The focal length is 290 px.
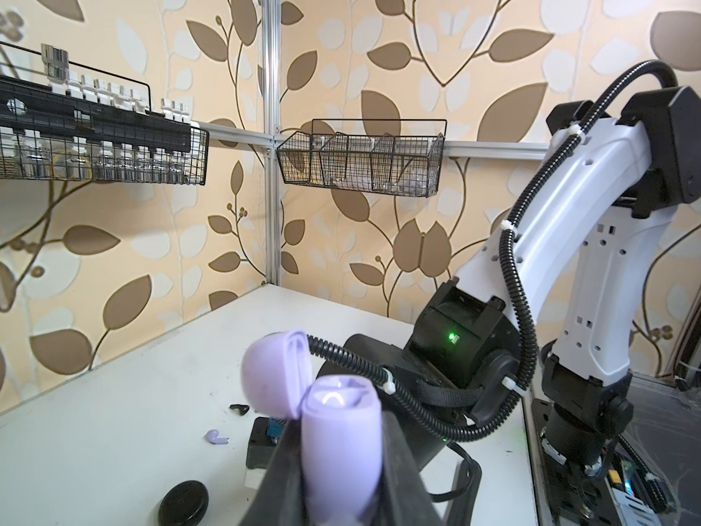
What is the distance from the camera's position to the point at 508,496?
1.215ft

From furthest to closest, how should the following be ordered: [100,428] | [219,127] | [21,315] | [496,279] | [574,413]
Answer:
[219,127] → [21,315] → [100,428] → [574,413] → [496,279]

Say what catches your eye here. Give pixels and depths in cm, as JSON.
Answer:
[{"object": "lavender charging case", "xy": [344, 455], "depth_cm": 6.4}]

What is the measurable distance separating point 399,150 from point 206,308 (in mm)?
619

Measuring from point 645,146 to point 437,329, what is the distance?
0.23 m

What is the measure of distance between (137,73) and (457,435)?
2.366 feet

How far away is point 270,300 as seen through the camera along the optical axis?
822 millimetres

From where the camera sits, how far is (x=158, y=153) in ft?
1.43

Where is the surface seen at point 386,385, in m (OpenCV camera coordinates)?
(0.021, 0.069, 0.178)

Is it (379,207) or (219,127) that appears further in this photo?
(379,207)

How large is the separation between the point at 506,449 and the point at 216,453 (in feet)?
1.34

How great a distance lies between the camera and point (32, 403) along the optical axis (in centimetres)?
43.6

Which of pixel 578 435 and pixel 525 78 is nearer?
pixel 578 435

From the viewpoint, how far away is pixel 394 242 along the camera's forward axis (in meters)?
0.80

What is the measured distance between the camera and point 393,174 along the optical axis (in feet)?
2.27

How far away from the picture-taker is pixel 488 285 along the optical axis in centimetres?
24.5

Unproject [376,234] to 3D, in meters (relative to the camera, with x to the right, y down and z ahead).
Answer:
(0.071, -0.074, 0.817)

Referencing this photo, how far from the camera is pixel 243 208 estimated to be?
830 mm
